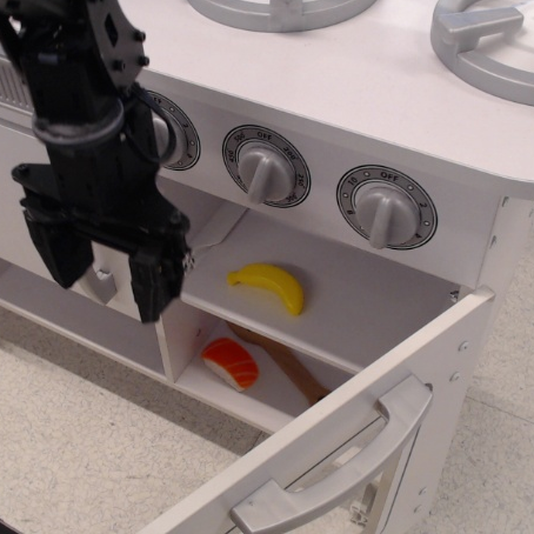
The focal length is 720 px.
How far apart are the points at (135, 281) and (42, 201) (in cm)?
6.5
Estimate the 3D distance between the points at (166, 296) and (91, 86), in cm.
12.3
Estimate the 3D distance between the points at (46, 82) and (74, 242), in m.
0.113
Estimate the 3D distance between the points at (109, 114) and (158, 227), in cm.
5.4
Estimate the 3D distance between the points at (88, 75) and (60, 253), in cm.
11.8
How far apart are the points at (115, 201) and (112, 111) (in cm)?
4.4
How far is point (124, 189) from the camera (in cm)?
33.6
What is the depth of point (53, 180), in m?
0.352
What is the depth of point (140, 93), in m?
0.326
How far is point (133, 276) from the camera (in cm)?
34.4
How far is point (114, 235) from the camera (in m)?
0.347
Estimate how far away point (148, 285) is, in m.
0.341
